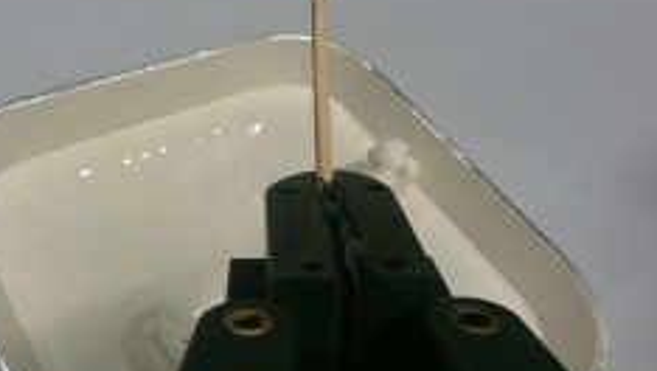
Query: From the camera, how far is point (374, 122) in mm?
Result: 225
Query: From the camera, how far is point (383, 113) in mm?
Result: 223
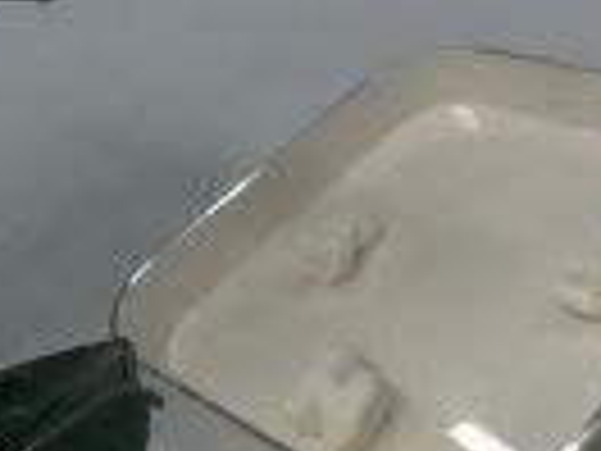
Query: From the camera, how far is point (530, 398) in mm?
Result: 227
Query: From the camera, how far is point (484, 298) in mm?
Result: 260
